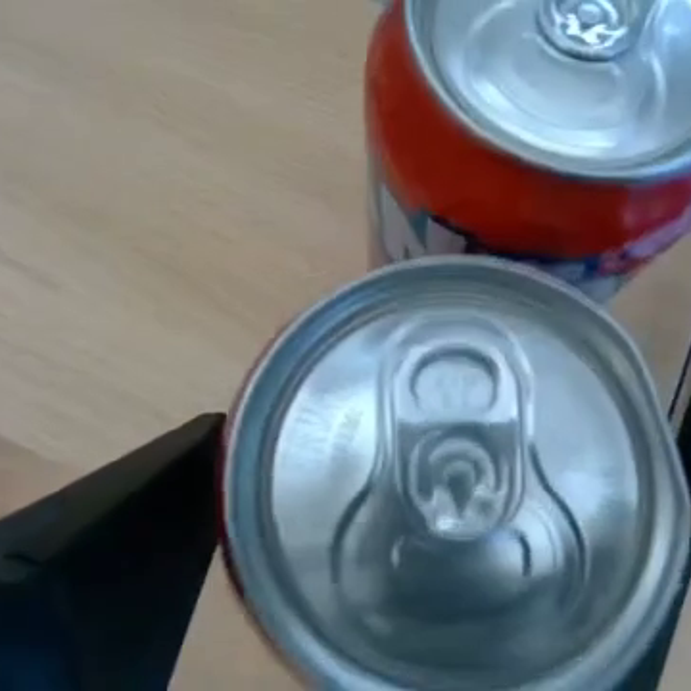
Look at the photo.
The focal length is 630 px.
how far from the can located at (459,507) are the gripper tips right now
(Unit: millimeters) -> 32mm
